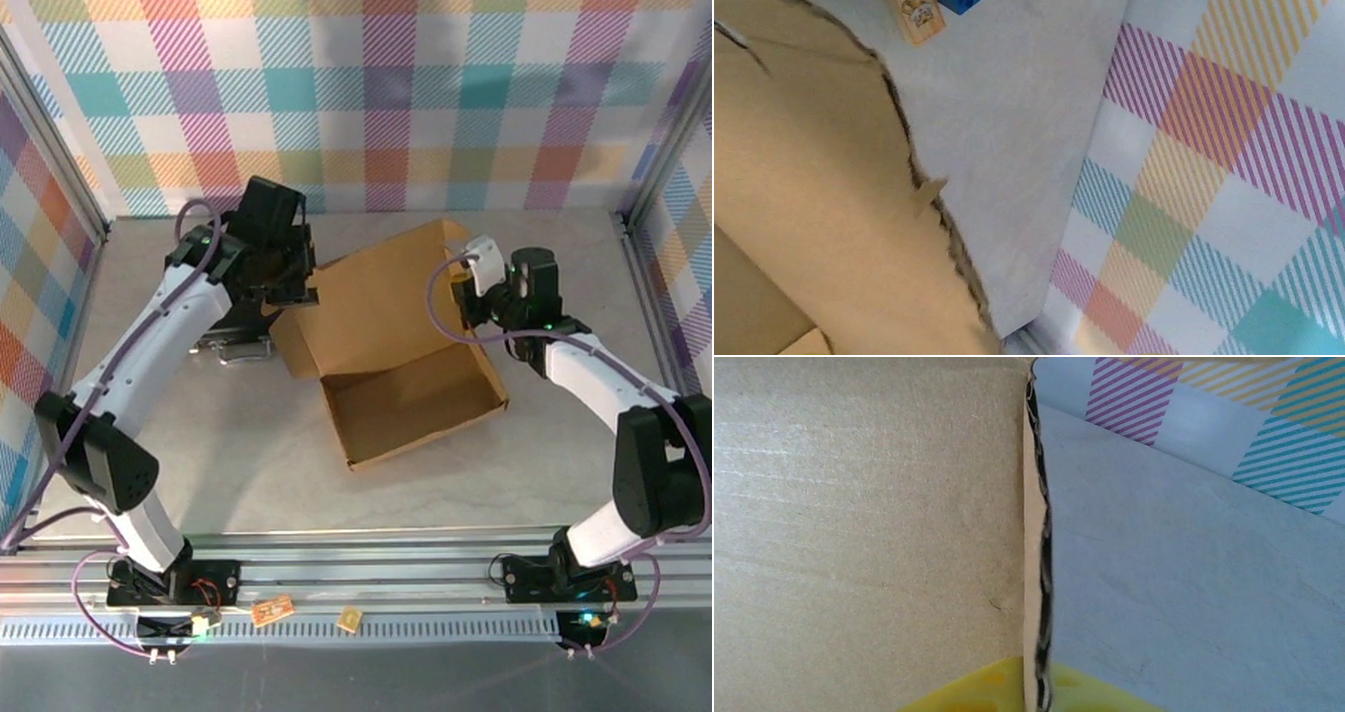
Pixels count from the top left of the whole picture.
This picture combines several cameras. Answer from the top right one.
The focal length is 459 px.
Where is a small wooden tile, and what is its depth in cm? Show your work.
Location: (913, 8)
Edges: (895, 18), (936, 2)
Size in the image = sqrt((936 - 895)^2 + (18 - 2)^2) = 44 px
True size: about 3.1 cm
Depth = focal length * true size / size in the image = 459 * 3.1 / 44 = 32.3 cm
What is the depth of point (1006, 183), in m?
0.525
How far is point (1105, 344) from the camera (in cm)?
71.3
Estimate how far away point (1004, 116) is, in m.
0.452
